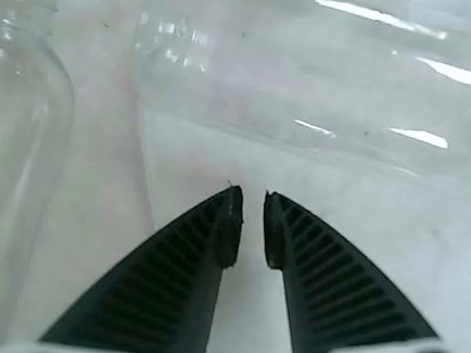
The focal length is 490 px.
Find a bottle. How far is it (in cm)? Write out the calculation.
Pixel: (300, 62)
Opposite edges: (357, 165), (405, 3)
Size in pixels = √((405 − 357)² + (165 − 3)²) = 169 px
Real size ≈ 6.1 cm
Depth = focal length × real size ÷ size in pixels = 490 × 6.1 ÷ 169 = 17.7 cm
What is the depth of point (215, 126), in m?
0.18
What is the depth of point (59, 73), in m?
0.17
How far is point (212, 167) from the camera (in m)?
0.18
